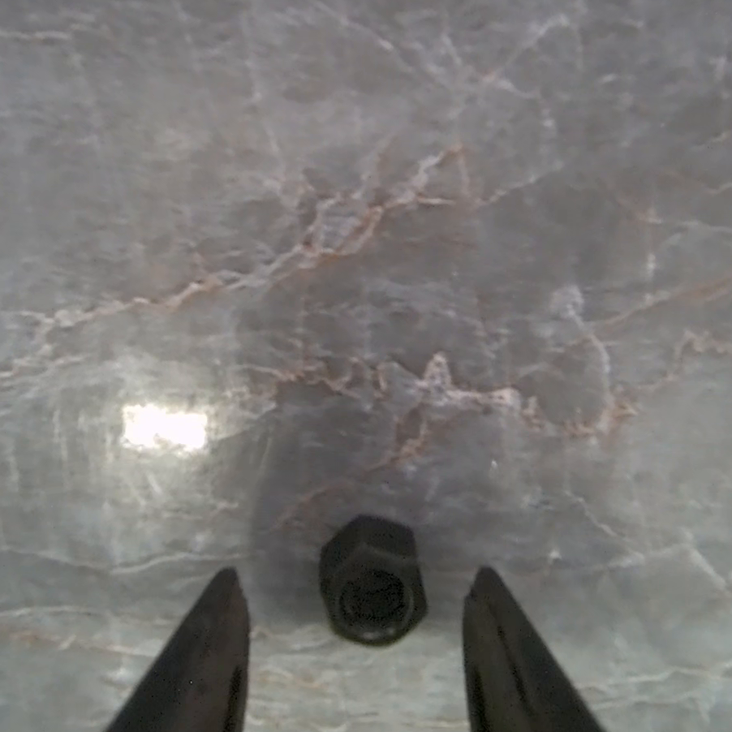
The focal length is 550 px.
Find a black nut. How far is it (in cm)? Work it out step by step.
Location: (372, 583)
Edge pixels: (321, 590), (418, 571)
Apparent size = sqrt((418 - 321)^2 + (590 - 571)^2) = 99 px
Physical size: about 1.7 cm
Distance = focal length * physical size / apparent size = 550 * 1.7 / 99 = 9.4 cm
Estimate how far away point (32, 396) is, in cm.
9.5
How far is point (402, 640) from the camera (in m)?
0.106
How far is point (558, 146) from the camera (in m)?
0.088
